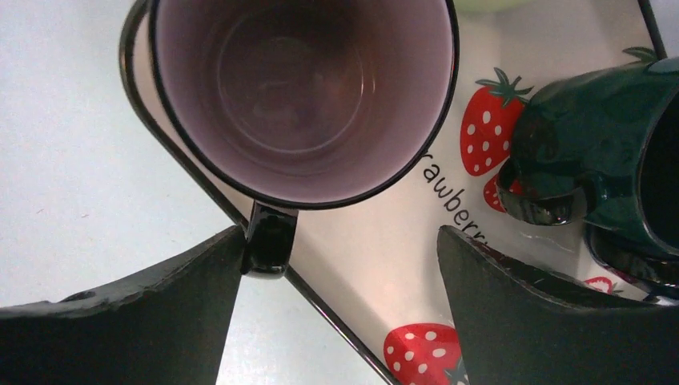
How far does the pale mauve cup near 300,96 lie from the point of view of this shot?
approximately 0.171 meters
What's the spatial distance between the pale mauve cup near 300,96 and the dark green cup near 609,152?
approximately 0.143 meters
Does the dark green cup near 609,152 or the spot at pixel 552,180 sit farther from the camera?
the spot at pixel 552,180
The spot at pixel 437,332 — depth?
approximately 0.238 meters
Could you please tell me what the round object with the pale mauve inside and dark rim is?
It is a cup with a dark handle.
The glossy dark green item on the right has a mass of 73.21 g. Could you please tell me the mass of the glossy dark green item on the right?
73.21 g
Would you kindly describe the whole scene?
A pale mauve cup with a dark rim and a glossy dark green cup are on a light tray decorated with red strawberries and lettering. The tray has a dark edge and sits on a white surface. Two dark gripper fingers reach in from the bottom of the view.
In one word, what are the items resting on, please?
Tray
